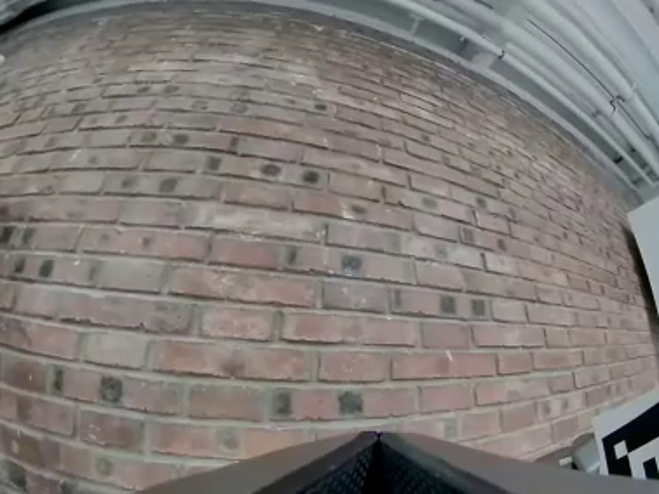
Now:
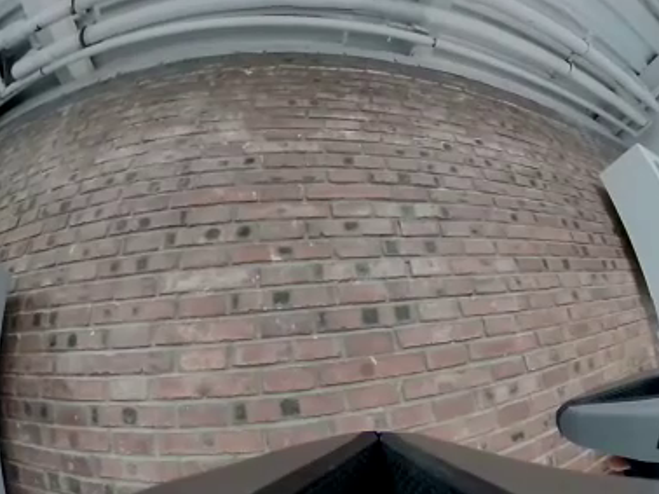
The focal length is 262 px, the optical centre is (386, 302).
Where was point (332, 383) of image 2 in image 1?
[404, 377]
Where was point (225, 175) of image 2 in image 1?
[292, 113]
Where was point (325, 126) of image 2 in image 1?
[399, 98]
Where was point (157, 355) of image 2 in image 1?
[169, 307]
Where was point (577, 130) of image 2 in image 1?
[605, 169]
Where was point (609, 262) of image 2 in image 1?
[631, 297]
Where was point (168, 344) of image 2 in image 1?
[187, 295]
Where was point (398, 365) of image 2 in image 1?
[472, 365]
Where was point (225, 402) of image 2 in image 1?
[263, 387]
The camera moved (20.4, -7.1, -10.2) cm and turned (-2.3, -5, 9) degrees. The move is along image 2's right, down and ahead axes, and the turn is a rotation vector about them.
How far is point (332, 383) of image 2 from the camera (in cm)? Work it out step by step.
Match in image 1: (404, 377)
Lens distortion: small
Corrected for the turn = (404, 377) rotated by (2.3, 5, -9) degrees = (438, 361)
Disparity in x = 438 - 332 = 106 px
Pixels from centre = 438 - 386 = 52 px
Depth = (focal length * move right - pixels from centre * move ahead) / disparity = (262 * 20.4 - 52 * (-10.2)) / 106 = (5344.8 - (-530.4)) / 106 = 5875.2 / 106 = 55.4 cm
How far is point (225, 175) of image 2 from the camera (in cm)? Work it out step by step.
Match in image 1: (292, 113)
Lens distortion: too large to triangulate
Depth: about 62.2 cm
